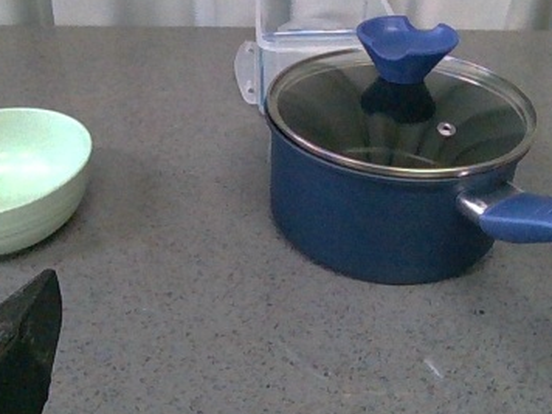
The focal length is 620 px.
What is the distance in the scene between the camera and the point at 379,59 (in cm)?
36.9

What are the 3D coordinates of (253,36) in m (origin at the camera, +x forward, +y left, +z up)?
(0.747, 0.028, 0.211)

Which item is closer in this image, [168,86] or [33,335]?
[33,335]

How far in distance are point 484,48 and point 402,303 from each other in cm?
45.1

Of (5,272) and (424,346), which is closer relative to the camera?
(424,346)

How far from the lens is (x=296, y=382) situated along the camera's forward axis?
332 mm

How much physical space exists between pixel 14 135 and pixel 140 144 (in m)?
0.107

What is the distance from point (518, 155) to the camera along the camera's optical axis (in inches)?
13.86

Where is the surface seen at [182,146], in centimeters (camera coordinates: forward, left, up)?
(52.8, 8.1, 5.2)

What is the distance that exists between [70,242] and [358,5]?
47.9 centimetres

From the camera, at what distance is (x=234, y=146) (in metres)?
0.529

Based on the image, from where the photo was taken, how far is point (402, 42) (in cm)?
37.3

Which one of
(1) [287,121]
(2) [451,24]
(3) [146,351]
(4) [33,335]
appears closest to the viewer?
(4) [33,335]

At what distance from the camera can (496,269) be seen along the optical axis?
409 mm

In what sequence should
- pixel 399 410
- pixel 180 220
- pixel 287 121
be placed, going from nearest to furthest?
pixel 399 410
pixel 287 121
pixel 180 220

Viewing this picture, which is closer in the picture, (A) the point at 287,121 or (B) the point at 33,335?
(B) the point at 33,335

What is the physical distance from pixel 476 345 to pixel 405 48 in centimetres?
17.5

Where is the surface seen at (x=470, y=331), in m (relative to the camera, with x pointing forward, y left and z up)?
(0.365, -0.111, -0.070)

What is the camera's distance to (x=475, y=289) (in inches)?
15.50

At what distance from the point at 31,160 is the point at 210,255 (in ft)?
0.536

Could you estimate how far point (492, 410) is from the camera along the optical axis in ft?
1.059

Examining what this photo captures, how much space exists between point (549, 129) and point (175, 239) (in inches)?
14.13

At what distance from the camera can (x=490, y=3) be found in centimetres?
75.4
